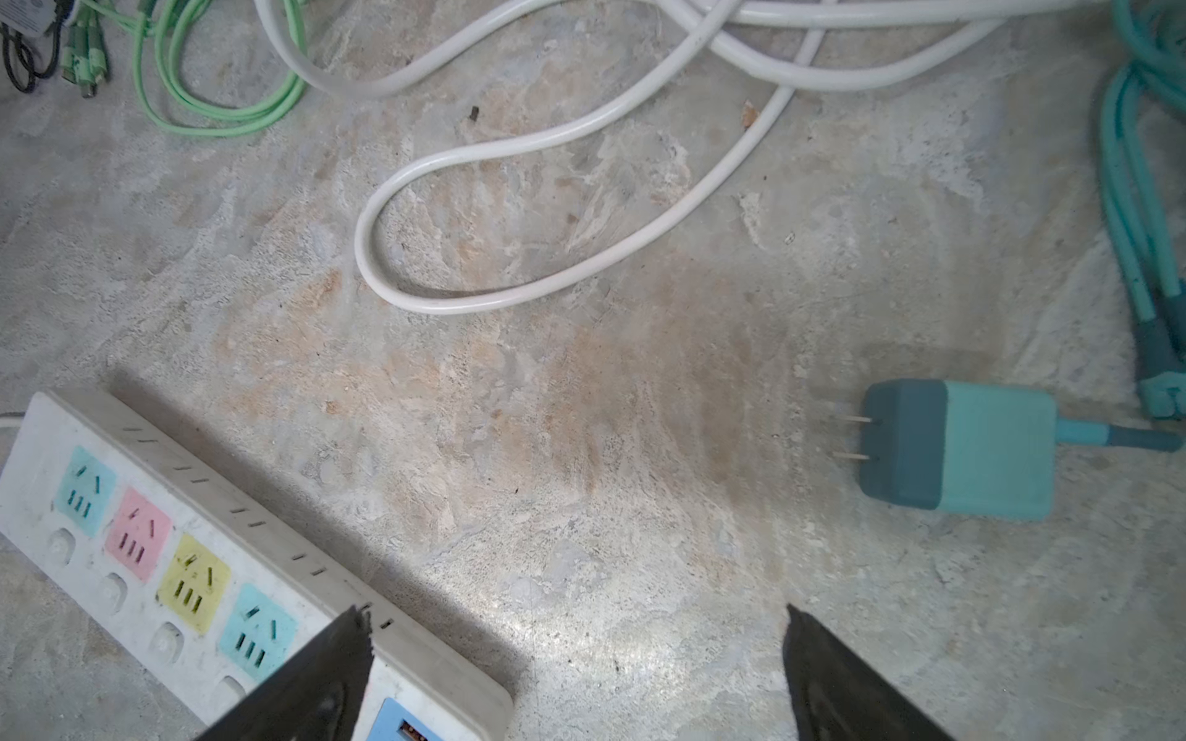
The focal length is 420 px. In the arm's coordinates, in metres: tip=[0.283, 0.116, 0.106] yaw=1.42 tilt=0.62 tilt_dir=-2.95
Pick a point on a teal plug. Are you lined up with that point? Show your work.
Teal plug: pixel (957, 443)
Going straight down, the gripper lands at: (616, 545)
Offset right in the image ≈ 0.116 m
Offset up in the image ≈ 0.041 m
Image right, in the arm's axes = (cos(yaw), sin(yaw)) = (cos(1.42), sin(1.42)) = (0.150, 0.989)
Image up, in the arm's axes = (-sin(yaw), cos(yaw)) = (-0.989, 0.150)
Move = offset right · image right + offset up · image up = 0.116 · (0.150, 0.989) + 0.041 · (-0.989, 0.150) = (-0.023, 0.121) m
Goal = tip + move = (0.283, 0.116) + (-0.023, 0.121) = (0.260, 0.237) m
Length of the move = √((-0.023)² + 0.121²) = 0.123 m
Lined up (within 0.02 m)? 0.123 ≥ 0.02, so no
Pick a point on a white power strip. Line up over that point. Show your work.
White power strip: pixel (199, 580)
Going straight down, the gripper lands at: (616, 545)
Offset right in the image ≈ -0.194 m
Offset up in the image ≈ -0.016 m
Image right, in the arm's axes = (cos(yaw), sin(yaw)) = (cos(1.42), sin(1.42)) = (0.150, 0.989)
Image up, in the arm's axes = (-sin(yaw), cos(yaw)) = (-0.989, 0.150)
Move = offset right · image right + offset up · image up = -0.194 · (0.150, 0.989) + (-0.016) · (-0.989, 0.150) = (-0.013, -0.194) m
Goal = tip + move = (0.283, 0.116) + (-0.013, -0.194) = (0.270, -0.078) m
Length of the move = √((-0.013)² + (-0.194)²) = 0.194 m
Lined up before moving (within 0.02 m)? 0.194 ≥ 0.02, so no
